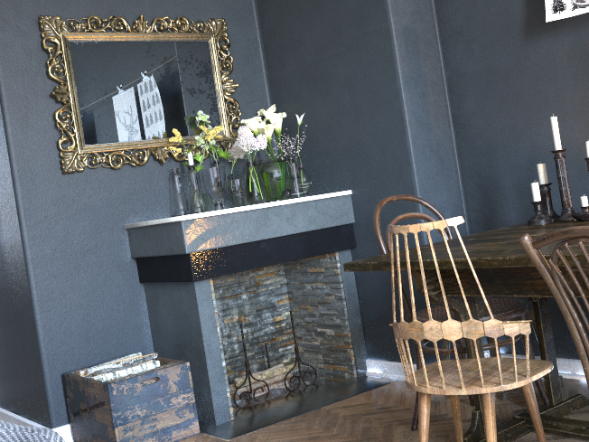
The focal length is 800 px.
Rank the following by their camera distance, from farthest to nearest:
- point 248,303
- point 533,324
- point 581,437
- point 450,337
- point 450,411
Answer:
point 248,303, point 533,324, point 450,411, point 581,437, point 450,337

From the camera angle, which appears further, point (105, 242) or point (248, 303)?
point (248, 303)

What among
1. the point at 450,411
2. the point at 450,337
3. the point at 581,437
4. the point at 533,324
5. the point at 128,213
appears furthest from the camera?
the point at 128,213

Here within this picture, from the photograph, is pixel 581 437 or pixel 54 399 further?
pixel 54 399

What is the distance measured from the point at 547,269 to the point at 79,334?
2.71 m

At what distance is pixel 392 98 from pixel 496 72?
1.63 feet

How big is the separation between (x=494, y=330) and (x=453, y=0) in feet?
6.98

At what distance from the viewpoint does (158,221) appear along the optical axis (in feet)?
12.3

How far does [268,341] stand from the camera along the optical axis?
448 cm

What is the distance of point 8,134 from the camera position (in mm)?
3790

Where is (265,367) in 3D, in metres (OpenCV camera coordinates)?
(-0.16, 0.81, 4.45)

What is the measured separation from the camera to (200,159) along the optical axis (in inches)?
169

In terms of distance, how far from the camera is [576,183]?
338cm

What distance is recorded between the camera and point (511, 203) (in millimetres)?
3685

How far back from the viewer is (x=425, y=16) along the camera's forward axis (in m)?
3.87

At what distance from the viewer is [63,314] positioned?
3885 mm

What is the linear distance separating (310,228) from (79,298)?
117cm

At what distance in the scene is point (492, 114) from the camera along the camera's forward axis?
3699 mm

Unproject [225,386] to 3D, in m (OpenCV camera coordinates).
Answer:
(-0.32, 0.76, 3.72)

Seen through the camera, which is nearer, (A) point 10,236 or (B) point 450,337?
(B) point 450,337

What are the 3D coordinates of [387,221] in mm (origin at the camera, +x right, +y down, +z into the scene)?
(460, 4, 3959)

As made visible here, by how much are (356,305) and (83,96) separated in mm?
1741

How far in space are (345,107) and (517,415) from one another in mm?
1831
